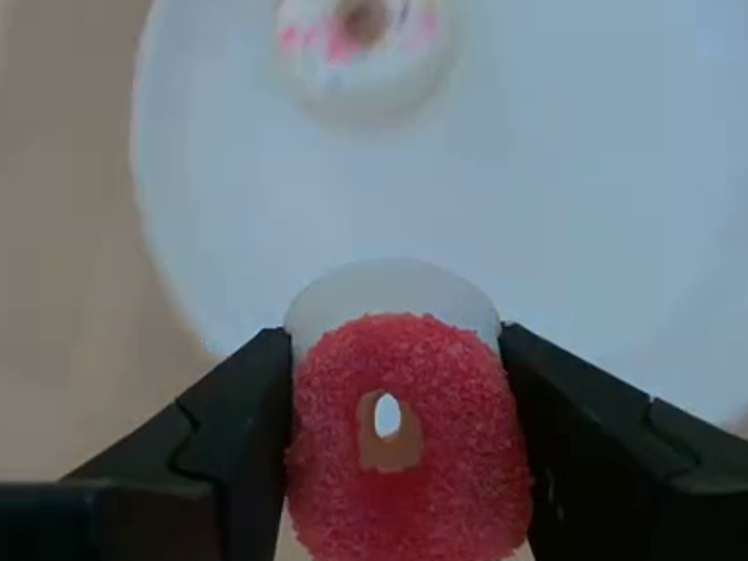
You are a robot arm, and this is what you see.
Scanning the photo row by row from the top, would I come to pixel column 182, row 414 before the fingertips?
Nope.
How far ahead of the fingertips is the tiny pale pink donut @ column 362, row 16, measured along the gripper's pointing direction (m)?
0.085 metres.
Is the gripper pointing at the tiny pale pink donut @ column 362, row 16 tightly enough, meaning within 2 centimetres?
Nope.
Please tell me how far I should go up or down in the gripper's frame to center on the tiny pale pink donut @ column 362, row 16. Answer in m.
Up 0.051 metres.
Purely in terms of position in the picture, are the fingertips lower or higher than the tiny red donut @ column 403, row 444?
Higher.
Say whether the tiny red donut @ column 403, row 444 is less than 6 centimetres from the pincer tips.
Yep.
